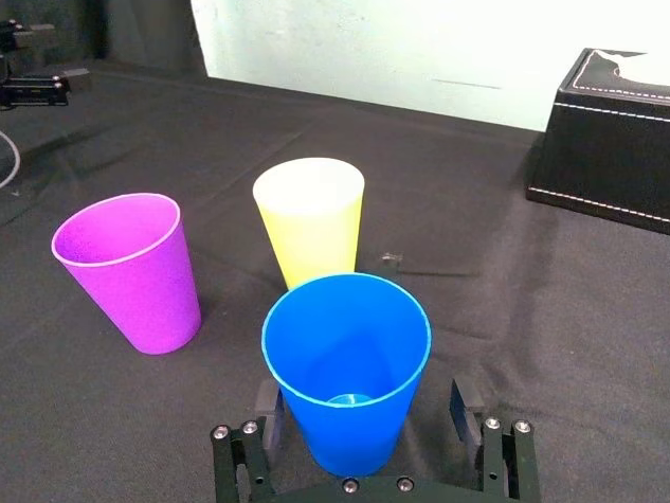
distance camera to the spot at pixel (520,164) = 411mm
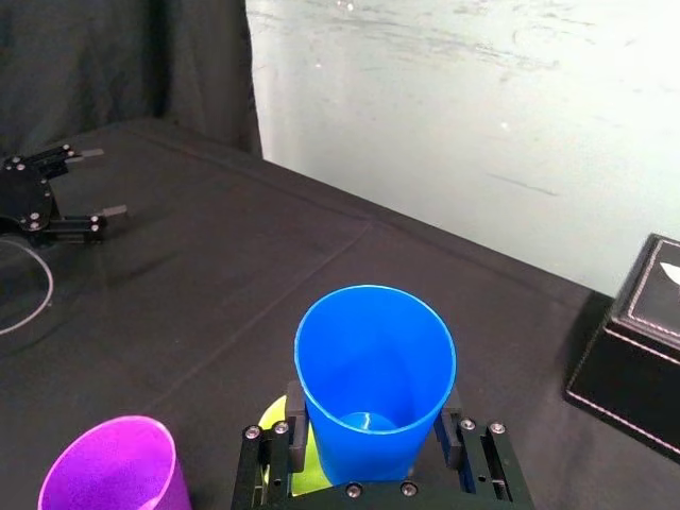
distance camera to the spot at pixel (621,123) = 563mm
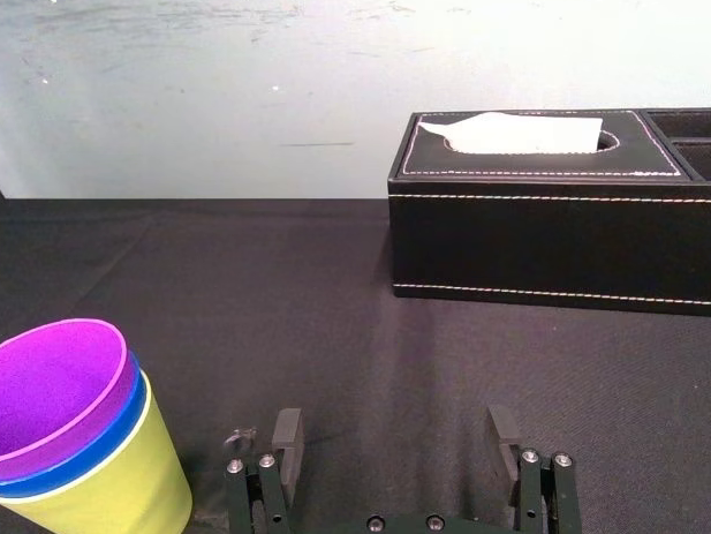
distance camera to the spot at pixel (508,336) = 298mm
